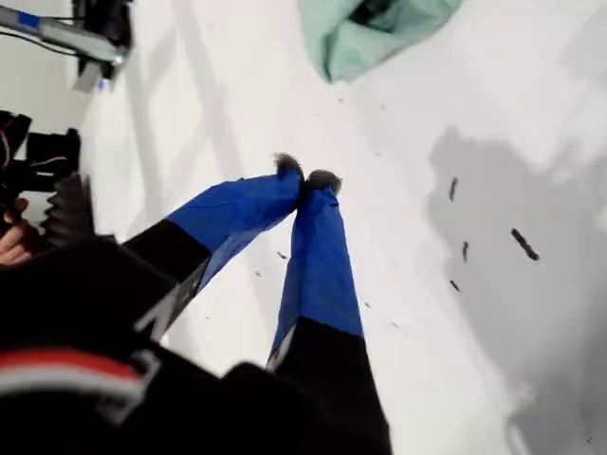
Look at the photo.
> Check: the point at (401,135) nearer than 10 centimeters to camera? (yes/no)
No
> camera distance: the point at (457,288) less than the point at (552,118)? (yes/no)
No
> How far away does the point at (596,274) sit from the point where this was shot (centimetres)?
Approximately 17.0 centimeters.
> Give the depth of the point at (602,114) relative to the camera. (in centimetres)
16.6 centimeters or so.
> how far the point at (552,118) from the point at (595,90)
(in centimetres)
I get 1.6 centimeters.
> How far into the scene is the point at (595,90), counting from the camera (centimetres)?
Estimated at 16.8 centimeters.
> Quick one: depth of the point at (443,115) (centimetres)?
Looks like 21.4 centimeters.
